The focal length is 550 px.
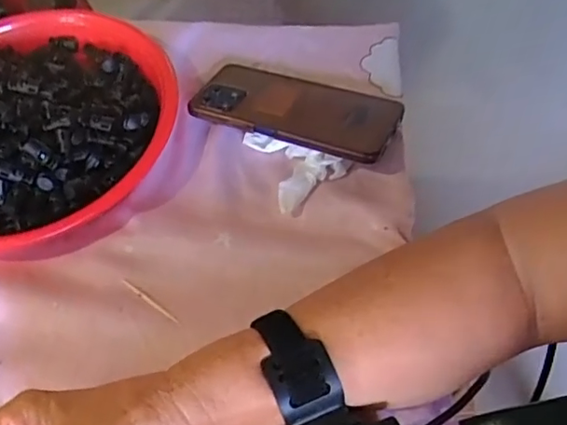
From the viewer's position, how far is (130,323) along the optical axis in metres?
0.365

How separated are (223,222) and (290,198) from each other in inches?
2.07

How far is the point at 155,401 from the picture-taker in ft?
0.876

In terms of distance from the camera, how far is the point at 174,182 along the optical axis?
43.4 cm

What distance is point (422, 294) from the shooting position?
0.309m

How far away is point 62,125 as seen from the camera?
41.7 centimetres

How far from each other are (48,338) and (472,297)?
26.9 cm

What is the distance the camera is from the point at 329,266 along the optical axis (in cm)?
39.0

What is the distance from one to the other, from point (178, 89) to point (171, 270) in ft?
0.571

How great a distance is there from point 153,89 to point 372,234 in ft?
0.749

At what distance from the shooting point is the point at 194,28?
53.5cm

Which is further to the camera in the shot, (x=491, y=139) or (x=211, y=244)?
(x=491, y=139)

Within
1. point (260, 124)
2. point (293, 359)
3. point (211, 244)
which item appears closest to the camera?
point (293, 359)

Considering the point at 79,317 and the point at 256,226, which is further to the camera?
the point at 256,226

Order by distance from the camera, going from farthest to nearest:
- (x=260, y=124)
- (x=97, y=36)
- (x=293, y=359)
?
1. (x=97, y=36)
2. (x=260, y=124)
3. (x=293, y=359)

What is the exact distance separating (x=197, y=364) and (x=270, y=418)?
5.1 cm

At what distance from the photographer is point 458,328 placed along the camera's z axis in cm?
31.0

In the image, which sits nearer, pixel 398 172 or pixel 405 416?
pixel 405 416

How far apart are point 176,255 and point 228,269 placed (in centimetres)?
4.0

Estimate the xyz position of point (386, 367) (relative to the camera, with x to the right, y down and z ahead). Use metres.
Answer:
(0.056, 0.086, 0.307)

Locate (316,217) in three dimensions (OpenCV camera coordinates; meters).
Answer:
(0.024, 0.004, 0.414)

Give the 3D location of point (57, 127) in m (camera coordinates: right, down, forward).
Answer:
(-0.176, -0.066, 0.419)

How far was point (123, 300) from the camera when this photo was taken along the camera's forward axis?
373 mm
